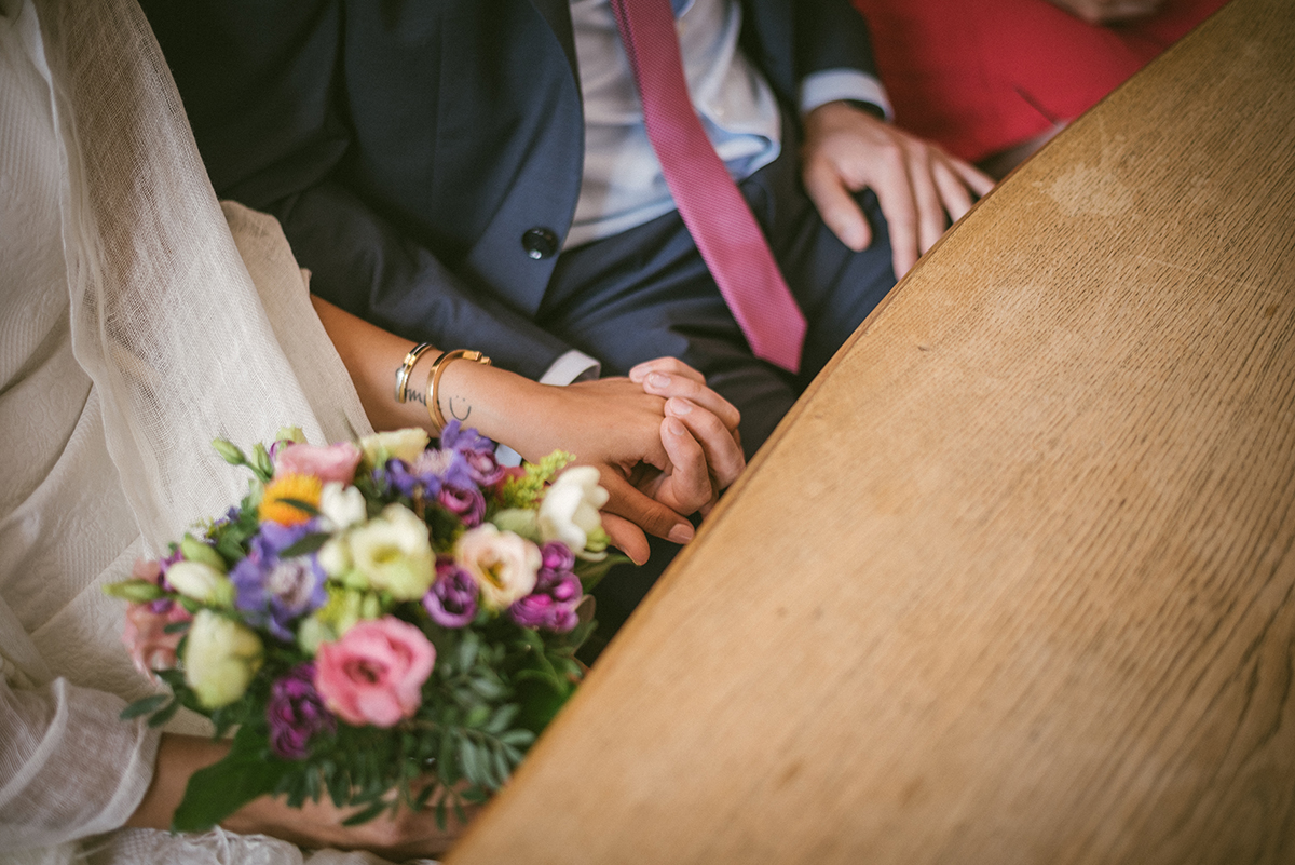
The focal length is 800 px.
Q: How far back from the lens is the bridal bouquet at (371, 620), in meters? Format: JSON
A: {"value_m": 0.367}
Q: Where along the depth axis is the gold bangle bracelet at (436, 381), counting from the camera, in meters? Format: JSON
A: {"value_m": 0.641}
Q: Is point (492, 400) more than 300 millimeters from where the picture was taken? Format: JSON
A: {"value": true}
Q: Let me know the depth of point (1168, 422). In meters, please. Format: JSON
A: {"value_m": 0.471}
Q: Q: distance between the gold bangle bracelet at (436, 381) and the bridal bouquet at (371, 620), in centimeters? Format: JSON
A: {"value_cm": 30.5}
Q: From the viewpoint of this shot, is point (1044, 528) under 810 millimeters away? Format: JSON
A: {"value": true}
